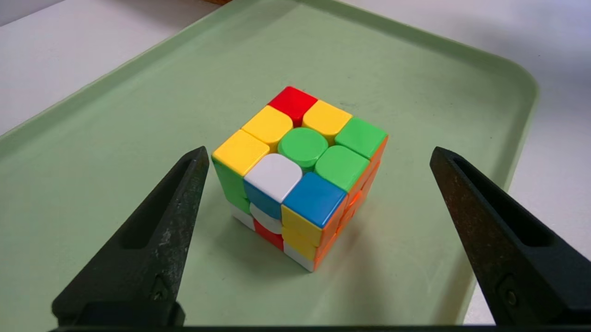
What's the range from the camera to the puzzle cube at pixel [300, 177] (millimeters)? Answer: It's about 115 millimeters away.
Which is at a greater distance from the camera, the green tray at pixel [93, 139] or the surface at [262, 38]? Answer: The surface at [262, 38], it's more distant.
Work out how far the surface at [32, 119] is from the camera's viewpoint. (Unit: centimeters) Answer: The camera is 19.0 centimeters from the surface at [32, 119].
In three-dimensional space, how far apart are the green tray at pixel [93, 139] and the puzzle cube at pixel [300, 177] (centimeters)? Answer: It's about 16.0 centimeters.
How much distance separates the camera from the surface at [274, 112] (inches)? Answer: Approximately 5.3 inches.
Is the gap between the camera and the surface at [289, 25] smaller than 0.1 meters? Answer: no
